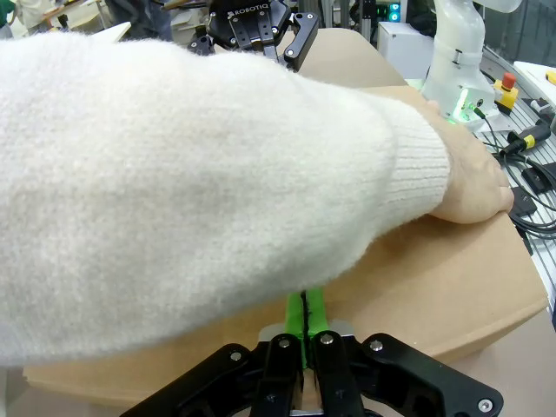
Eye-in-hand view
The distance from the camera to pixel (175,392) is 73 mm.
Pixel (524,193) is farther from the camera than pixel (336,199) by 385 mm.
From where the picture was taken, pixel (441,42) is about 528 mm away.
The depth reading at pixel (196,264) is 79 mm.
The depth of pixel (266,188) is 83 mm.
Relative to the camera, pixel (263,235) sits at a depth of 84 mm.
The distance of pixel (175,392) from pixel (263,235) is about 51 mm.
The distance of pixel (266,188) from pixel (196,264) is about 27 mm.
